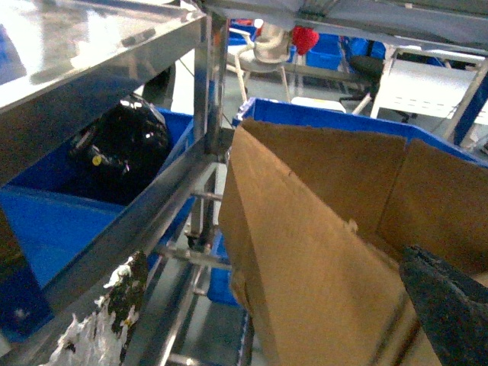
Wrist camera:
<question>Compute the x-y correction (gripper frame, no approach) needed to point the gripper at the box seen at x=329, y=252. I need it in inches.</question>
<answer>2 inches to the right, 3 inches down.</answer>
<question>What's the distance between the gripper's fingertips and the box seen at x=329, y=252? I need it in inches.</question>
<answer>5 inches.</answer>
